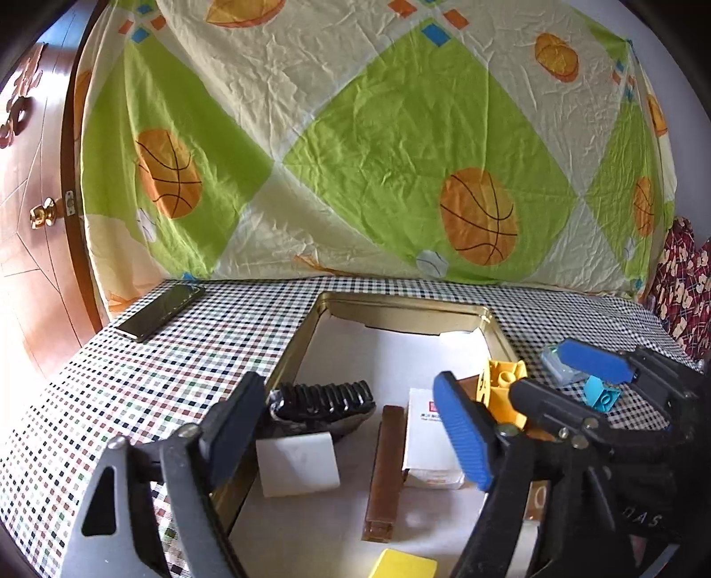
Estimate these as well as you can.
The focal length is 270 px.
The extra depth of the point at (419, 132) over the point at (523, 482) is 27 cm.
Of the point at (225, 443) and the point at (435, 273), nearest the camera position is the point at (225, 443).
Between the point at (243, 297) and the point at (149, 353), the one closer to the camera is the point at (149, 353).
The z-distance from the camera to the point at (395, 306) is 31 cm.
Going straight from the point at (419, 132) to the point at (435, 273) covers 24 cm.
